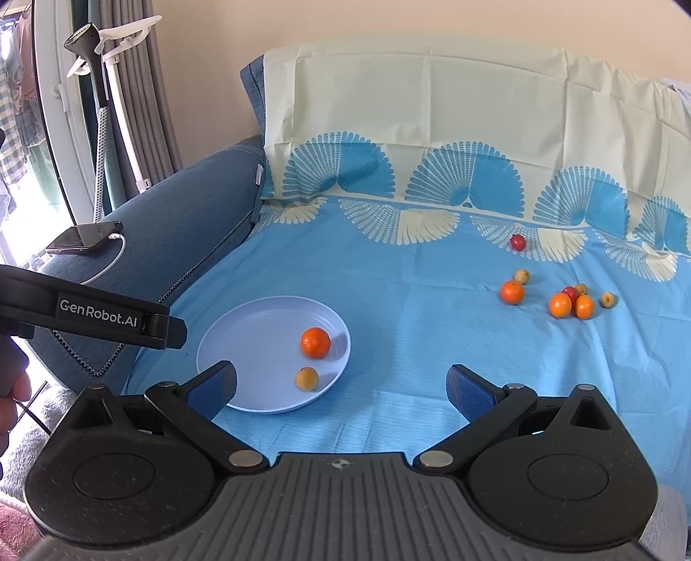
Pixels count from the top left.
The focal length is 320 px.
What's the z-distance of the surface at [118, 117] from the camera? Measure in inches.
25.1 in
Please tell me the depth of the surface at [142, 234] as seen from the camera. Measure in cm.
42.9 cm
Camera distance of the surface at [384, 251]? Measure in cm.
57.3 cm
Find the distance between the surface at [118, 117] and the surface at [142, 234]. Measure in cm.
53.8 cm
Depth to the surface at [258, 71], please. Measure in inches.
25.7 in
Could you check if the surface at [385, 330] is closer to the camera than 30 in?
Yes
